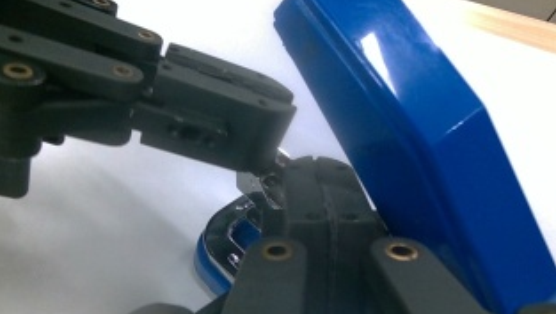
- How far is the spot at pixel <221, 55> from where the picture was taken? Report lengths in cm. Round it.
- 26 centimeters
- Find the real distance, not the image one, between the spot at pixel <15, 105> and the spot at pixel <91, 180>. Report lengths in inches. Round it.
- 4 inches
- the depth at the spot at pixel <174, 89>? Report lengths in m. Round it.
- 0.10 meters
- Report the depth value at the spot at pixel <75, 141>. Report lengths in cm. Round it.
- 20 centimeters
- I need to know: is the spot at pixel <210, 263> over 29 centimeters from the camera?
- Nope
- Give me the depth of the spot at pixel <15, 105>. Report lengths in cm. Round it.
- 8 centimeters
